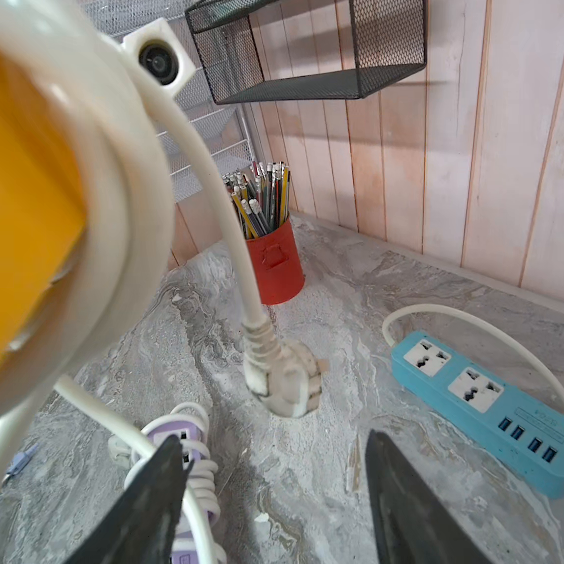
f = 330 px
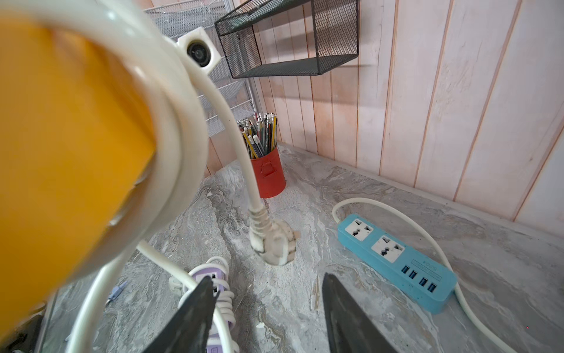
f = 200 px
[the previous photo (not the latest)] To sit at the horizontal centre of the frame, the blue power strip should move left.
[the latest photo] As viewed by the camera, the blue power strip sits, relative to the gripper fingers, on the right.
